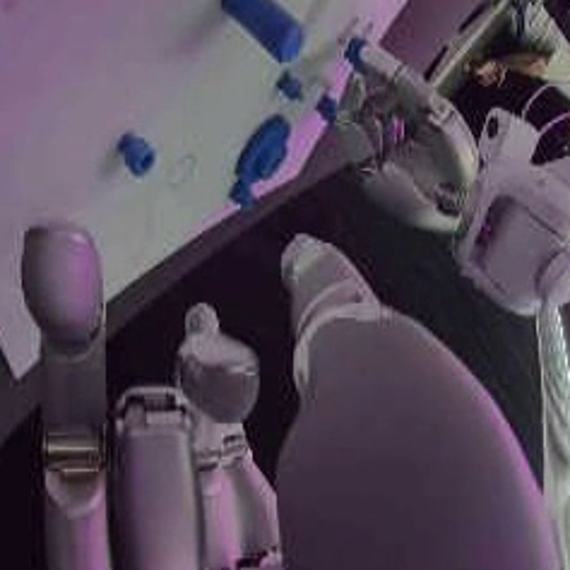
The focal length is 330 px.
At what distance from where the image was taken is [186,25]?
0.124 meters

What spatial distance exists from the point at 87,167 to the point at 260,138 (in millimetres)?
163

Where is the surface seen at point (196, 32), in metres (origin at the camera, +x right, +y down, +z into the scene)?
(-0.039, -0.093, 0.131)

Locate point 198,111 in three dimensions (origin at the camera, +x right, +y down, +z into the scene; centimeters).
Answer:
(-5.0, -8.2, 18.0)

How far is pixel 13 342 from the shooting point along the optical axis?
5.98 inches

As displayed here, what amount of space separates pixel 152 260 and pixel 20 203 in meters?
0.167

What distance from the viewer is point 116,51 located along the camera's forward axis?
105 millimetres

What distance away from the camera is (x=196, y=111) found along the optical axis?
17.9 centimetres

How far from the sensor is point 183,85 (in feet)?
0.501

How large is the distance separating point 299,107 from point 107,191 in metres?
0.202

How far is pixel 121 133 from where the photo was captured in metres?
0.138

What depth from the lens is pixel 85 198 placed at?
0.471 feet

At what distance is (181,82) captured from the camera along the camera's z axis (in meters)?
0.149

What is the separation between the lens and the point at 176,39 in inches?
4.96

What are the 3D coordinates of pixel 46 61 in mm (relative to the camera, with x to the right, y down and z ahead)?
(-76, -63, 84)
